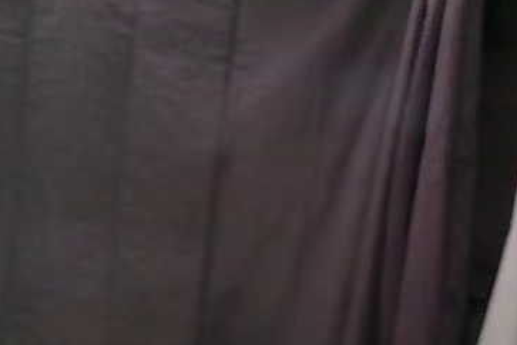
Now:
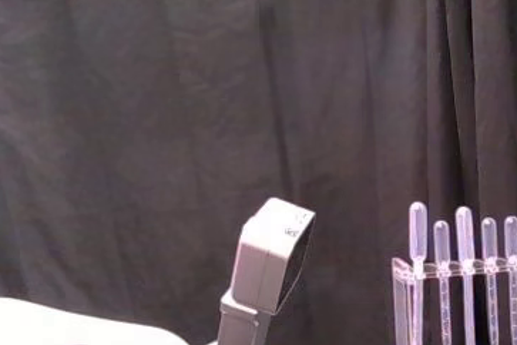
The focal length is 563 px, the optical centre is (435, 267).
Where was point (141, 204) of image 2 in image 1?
[37, 309]
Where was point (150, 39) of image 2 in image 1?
[100, 154]
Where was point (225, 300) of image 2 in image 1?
out of view
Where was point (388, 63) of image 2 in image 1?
[326, 227]
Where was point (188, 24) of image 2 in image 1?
[143, 150]
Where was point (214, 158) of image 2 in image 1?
[131, 279]
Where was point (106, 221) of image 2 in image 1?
out of view
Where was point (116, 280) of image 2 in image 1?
out of view
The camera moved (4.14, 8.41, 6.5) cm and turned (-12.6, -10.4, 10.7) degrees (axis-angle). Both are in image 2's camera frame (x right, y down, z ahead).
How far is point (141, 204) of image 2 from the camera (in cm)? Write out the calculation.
In image 1: (37, 309)
Lens distortion: too large to triangulate
Estimated depth ~ 116.4 cm
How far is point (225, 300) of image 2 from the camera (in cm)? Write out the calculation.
In image 1: out of view, so can't triangulate
Estimated depth ~ 26.6 cm
